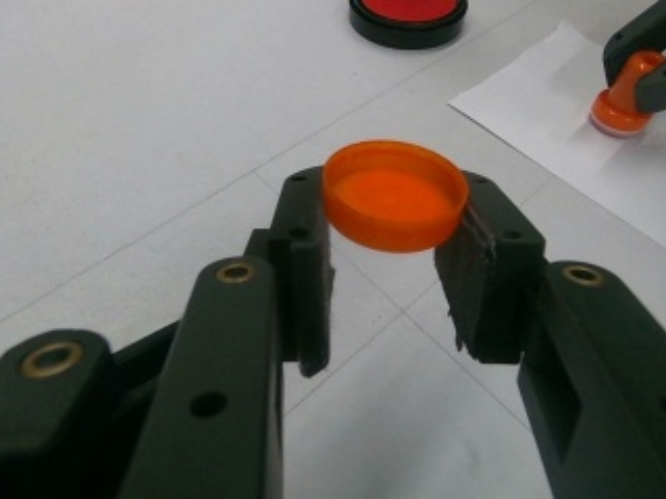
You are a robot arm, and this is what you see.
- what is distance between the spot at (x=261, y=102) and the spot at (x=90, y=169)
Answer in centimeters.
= 8
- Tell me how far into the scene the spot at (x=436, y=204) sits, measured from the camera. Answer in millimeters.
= 100
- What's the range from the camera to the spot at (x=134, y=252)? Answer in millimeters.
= 179
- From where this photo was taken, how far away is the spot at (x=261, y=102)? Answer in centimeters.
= 23
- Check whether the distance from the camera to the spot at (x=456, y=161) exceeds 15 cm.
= yes
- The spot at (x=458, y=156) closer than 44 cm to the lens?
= yes
